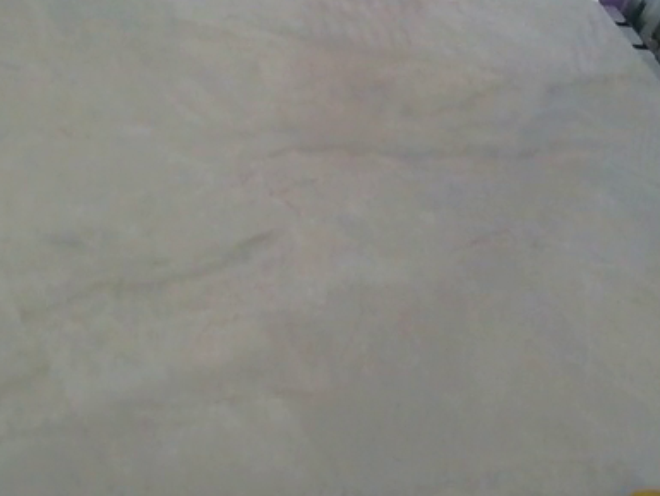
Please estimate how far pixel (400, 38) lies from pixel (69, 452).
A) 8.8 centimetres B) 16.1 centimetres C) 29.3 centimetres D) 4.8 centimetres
C
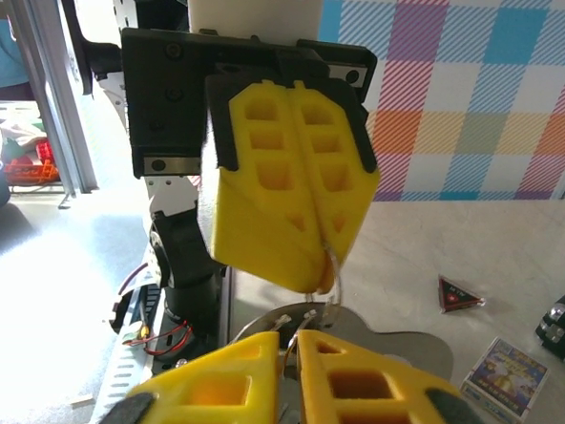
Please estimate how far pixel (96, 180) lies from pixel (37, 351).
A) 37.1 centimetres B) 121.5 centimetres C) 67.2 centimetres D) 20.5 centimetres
A
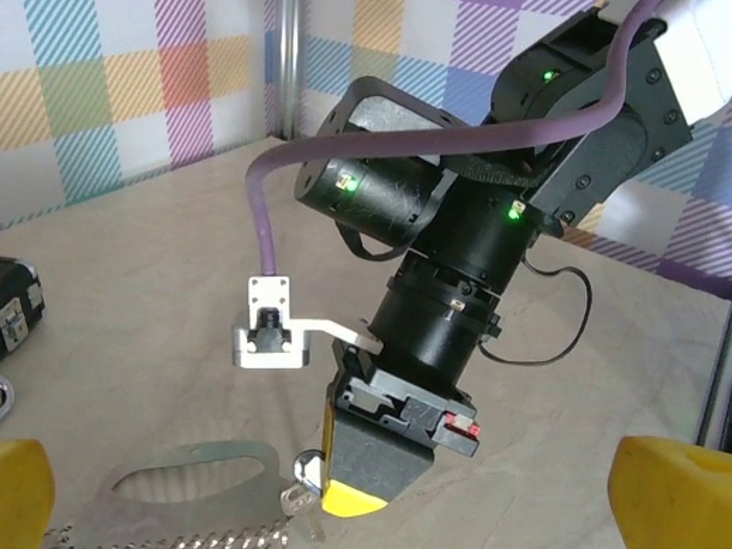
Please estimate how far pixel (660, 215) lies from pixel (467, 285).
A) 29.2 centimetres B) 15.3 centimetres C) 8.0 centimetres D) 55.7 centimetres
D
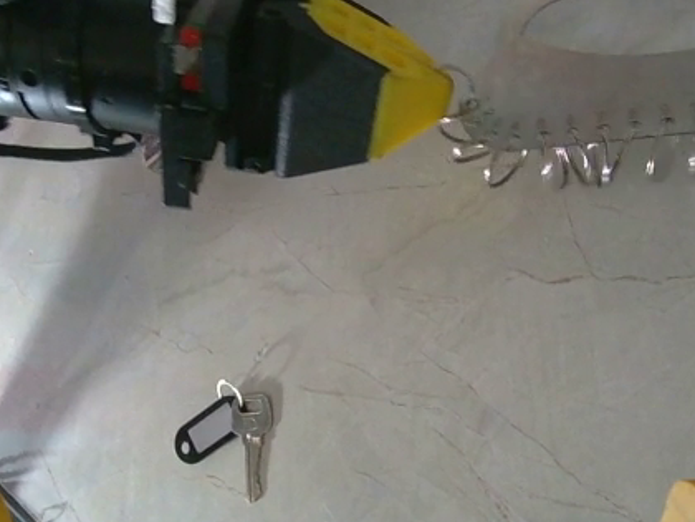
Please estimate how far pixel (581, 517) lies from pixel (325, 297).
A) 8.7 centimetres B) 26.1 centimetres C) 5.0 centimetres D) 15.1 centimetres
D
